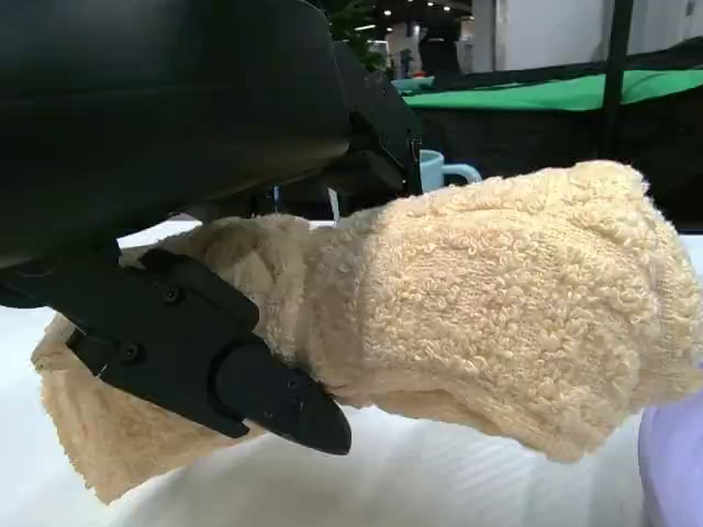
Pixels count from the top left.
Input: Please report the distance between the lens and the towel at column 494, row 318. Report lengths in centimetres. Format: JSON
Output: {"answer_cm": 9.2}
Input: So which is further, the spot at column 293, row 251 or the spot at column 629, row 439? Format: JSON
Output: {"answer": "spot at column 629, row 439"}
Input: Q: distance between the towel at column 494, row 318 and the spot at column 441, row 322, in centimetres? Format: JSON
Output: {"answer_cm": 1.1}
